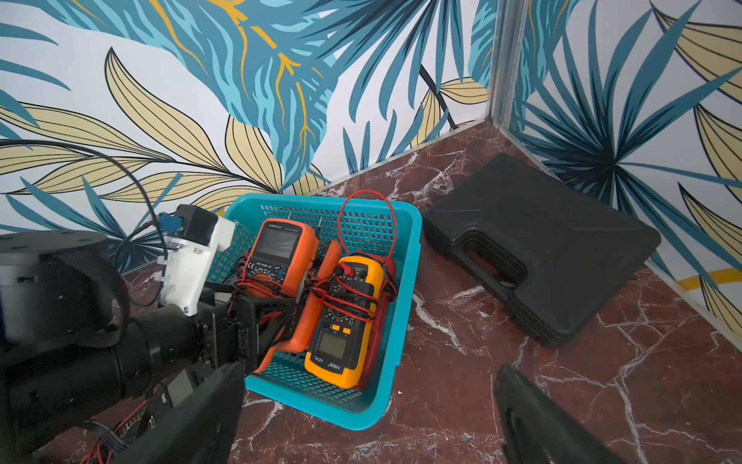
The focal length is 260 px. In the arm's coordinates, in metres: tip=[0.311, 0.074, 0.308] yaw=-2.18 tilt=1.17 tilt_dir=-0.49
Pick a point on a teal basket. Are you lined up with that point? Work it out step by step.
Teal basket: pixel (354, 410)
Going straight down, the gripper lands at: (429, 434)
Error right in the image ≈ -0.064 m
Error up in the image ≈ 0.014 m
Image right, in the arm's axes = (cos(yaw), sin(yaw)) = (cos(-2.18), sin(-2.18)) = (-0.572, -0.820)
Image up, in the arm's axes = (-sin(yaw), cos(yaw)) = (0.820, -0.572)
Move = error right × image right + error up × image up = -0.064 × (-0.572, -0.820) + 0.014 × (0.820, -0.572) = (0.048, 0.044) m
Goal = tip + move = (0.311, 0.074) + (0.048, 0.044) = (0.359, 0.118) m
Length of the move = √(0.048² + 0.044²) = 0.065 m
Lined up (within 0.02 m)? 0.065 ≥ 0.02, so no
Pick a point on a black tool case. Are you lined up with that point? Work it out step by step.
Black tool case: pixel (565, 247)
Going straight down, the gripper lands at: (429, 434)
Error right in the image ≈ 0.203 m
Error up in the image ≈ 0.174 m
Image right, in the arm's axes = (cos(yaw), sin(yaw)) = (cos(-2.18), sin(-2.18)) = (-0.572, -0.820)
Image up, in the arm's axes = (-sin(yaw), cos(yaw)) = (0.820, -0.572)
Move = error right × image right + error up × image up = 0.203 × (-0.572, -0.820) + 0.174 × (0.820, -0.572) = (0.027, -0.266) m
Goal = tip + move = (0.311, 0.074) + (0.027, -0.266) = (0.338, -0.192) m
Length of the move = √(0.027² + (-0.266)²) = 0.267 m
Lined up (within 0.02 m)? 0.267 ≥ 0.02, so no
